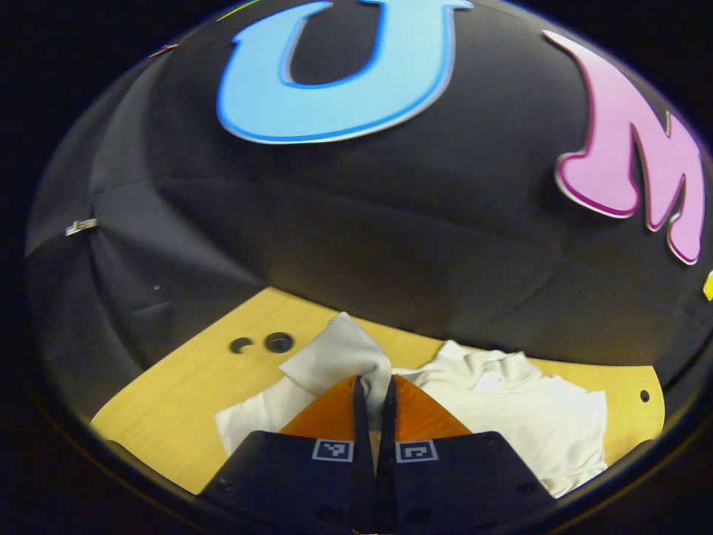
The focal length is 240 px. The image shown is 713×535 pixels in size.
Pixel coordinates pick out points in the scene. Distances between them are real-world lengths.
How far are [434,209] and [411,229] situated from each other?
3.8 cm

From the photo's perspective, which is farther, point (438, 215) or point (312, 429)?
point (438, 215)

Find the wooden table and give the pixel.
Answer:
(186, 401)

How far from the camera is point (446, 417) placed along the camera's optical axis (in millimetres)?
81

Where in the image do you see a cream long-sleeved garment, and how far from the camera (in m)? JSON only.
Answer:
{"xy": [527, 420], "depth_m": 0.209}

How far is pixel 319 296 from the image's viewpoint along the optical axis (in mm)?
424

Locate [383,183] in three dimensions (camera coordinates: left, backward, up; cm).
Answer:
(-2.7, -23.5, 10.1)

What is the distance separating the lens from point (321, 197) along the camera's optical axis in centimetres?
27.5

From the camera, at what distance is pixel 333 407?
0.095 m

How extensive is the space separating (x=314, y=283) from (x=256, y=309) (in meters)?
0.161

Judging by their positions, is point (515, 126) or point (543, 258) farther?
point (543, 258)

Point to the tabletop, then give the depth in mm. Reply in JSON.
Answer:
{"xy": [278, 342], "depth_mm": 377}

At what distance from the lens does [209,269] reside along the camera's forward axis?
0.464 meters

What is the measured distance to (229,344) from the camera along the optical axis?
35.8 cm

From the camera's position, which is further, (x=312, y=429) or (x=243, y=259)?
(x=243, y=259)

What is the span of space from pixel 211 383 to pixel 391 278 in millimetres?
331

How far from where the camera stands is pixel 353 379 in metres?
0.124

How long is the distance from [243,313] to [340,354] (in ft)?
1.219

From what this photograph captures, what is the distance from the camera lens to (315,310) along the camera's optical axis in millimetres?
466

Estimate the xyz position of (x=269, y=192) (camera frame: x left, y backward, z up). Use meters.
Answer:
(0.121, -0.298, 0.117)
